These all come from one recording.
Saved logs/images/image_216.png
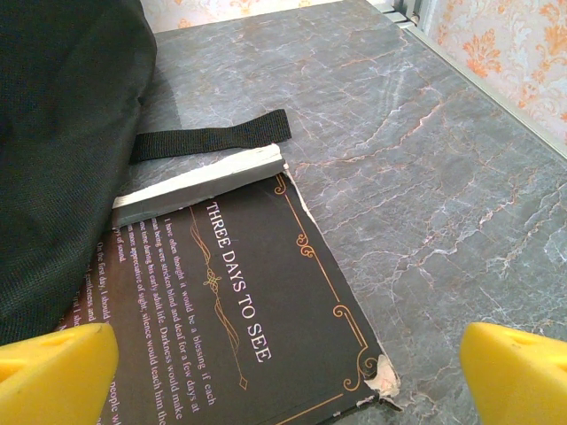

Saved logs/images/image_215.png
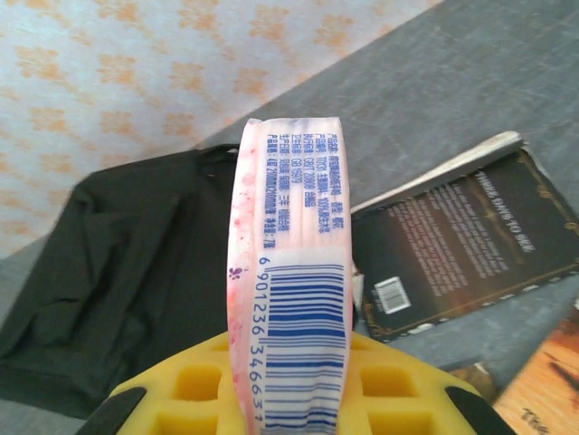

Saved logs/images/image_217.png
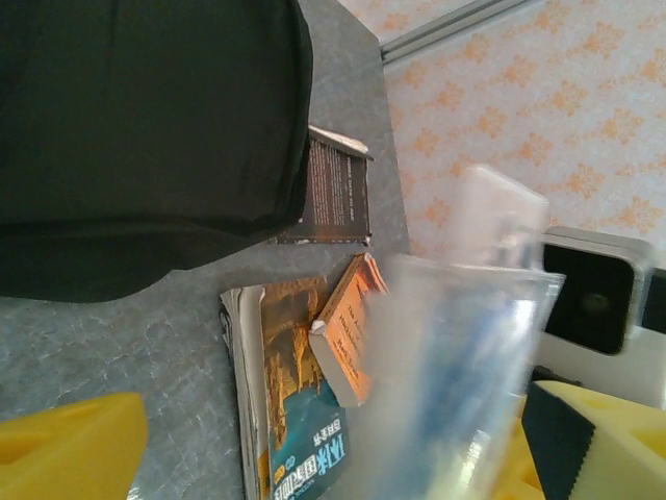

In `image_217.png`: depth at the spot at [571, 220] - 66.7 centimetres.
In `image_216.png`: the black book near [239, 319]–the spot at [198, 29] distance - 33.8 centimetres.
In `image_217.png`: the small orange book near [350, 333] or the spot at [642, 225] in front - The small orange book near [350, 333].
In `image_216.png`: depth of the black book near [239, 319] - 15.1 centimetres.
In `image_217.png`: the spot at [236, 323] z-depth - 34.3 centimetres.
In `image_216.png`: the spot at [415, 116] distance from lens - 25.7 centimetres.
